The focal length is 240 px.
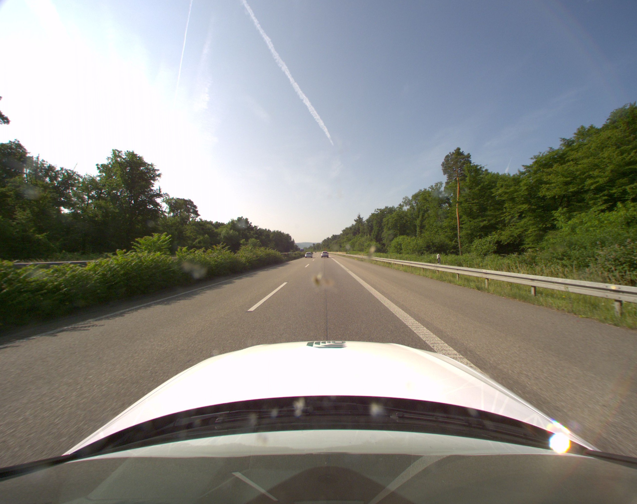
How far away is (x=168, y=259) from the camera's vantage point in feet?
32.8

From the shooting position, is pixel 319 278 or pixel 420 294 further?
pixel 319 278

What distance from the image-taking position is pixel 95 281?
6828mm

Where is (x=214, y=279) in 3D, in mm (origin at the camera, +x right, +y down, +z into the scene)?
(-6339, 1637, 13876)

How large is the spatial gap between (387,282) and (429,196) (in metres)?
49.2

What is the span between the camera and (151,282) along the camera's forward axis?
28.5ft

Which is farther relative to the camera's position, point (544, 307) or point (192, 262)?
point (192, 262)

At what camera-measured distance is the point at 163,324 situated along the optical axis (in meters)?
5.19

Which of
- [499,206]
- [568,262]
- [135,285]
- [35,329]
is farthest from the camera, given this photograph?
[499,206]

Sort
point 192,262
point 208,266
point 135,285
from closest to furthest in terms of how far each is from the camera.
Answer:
point 135,285
point 192,262
point 208,266

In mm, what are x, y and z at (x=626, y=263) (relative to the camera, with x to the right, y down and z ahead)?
(9660, 416, 7587)

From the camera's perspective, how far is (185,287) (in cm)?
1099

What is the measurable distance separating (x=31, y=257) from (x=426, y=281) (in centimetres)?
4093

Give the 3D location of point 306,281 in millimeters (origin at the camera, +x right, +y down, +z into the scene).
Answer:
(-837, 1567, 12163)

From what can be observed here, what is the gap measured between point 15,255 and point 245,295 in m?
34.7

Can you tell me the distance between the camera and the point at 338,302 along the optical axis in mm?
7092

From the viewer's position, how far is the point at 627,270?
24.7 ft

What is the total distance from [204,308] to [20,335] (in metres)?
3.31

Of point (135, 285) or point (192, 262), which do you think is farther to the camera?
point (192, 262)

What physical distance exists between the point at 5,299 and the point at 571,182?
132 feet

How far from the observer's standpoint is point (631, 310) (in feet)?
15.3

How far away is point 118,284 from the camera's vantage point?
24.8 feet

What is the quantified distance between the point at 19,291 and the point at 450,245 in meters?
45.1
